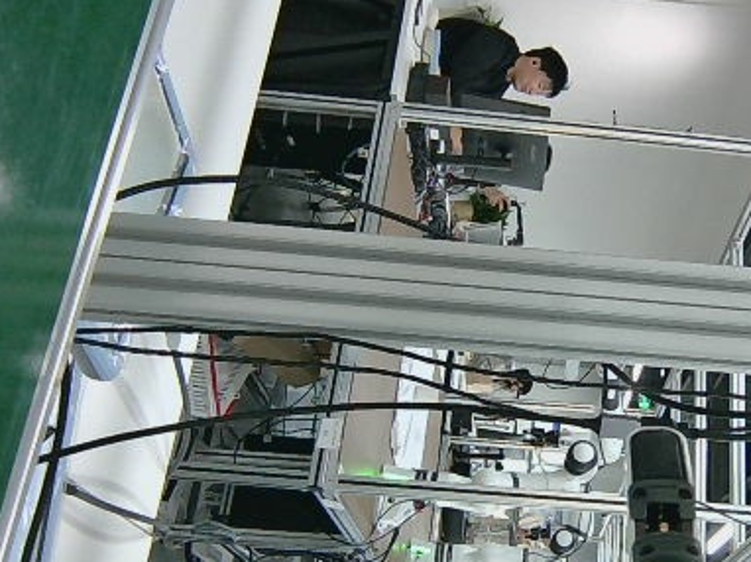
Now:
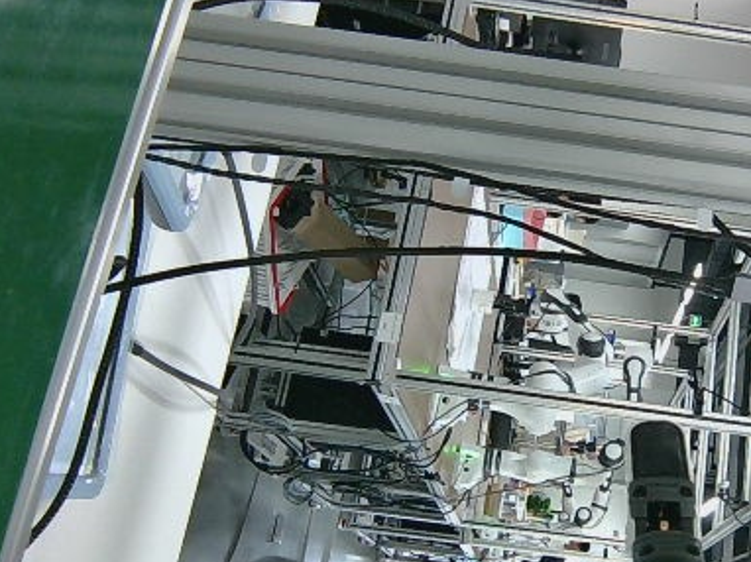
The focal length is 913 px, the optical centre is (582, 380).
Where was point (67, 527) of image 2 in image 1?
out of view
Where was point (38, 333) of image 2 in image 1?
out of view
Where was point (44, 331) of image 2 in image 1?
out of view
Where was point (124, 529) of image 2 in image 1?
out of view
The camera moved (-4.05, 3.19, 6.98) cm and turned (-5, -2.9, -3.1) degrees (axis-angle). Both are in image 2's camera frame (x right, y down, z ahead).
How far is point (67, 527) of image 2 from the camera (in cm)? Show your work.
In image 1: out of view, so can't triangulate
Estimated depth ~ 82.2 cm
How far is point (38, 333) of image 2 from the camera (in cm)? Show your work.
In image 1: out of view, so can't triangulate
Estimated depth ~ 26.5 cm
